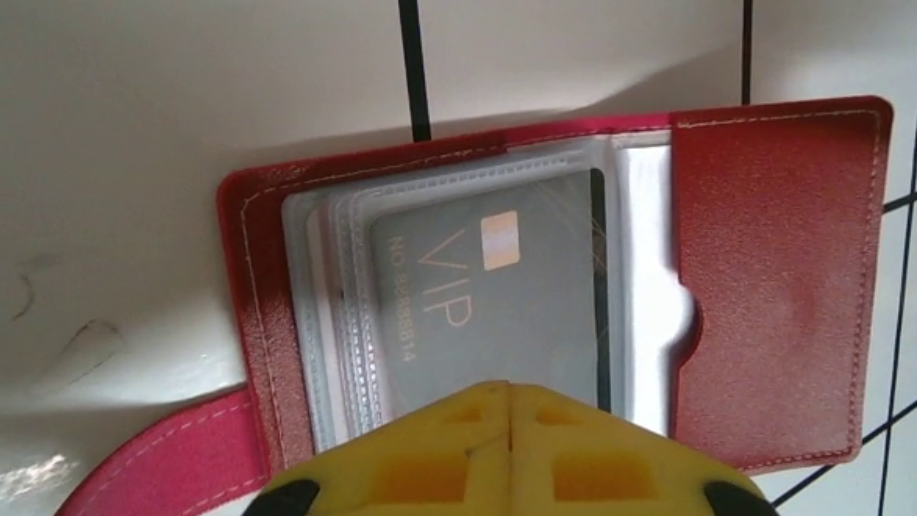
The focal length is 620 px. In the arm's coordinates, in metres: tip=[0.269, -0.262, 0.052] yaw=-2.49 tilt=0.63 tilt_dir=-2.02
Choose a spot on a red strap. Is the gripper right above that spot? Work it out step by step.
Red strap: at (141, 483)
Spot straight below the gripper: (416, 340)
Offset right in the picture ≈ -0.049 m
Offset up in the picture ≈ -0.019 m
Picture right, in the arm's axes = (cos(yaw), sin(yaw)) = (cos(-2.49), sin(-2.49)) = (-0.795, -0.606)
Picture up, in the arm's axes = (-sin(yaw), cos(yaw)) = (0.606, -0.795)
Move = offset right × picture right + offset up × picture up = -0.049 × (-0.795, -0.606) + (-0.019) × (0.606, -0.795) = (0.027, 0.045) m
Goal = tip + move = (0.269, -0.262) + (0.027, 0.045) = (0.296, -0.217) m
Length of the move = √(0.027² + 0.045²) = 0.052 m
Lined up (within 0.02 m)? 0.052 ≥ 0.02, so no
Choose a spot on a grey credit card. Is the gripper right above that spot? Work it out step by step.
Grey credit card: at (485, 296)
Spot straight below the gripper: (416, 340)
Offset right in the picture ≈ 0.016 m
Offset up in the picture ≈ 0.006 m
Picture right, in the arm's axes = (cos(yaw), sin(yaw)) = (cos(-2.49), sin(-2.49)) = (-0.795, -0.606)
Picture up, in the arm's axes = (-sin(yaw), cos(yaw)) = (0.606, -0.795)
Move = offset right × picture right + offset up × picture up = 0.016 × (-0.795, -0.606) + 0.006 × (0.606, -0.795) = (-0.009, -0.014) m
Goal = tip + move = (0.269, -0.262) + (-0.009, -0.014) = (0.260, -0.276) m
Length of the move = √((-0.009)² + (-0.014)²) = 0.017 m
Lined up (within 0.02 m)? 0.017 < 0.02, so yes
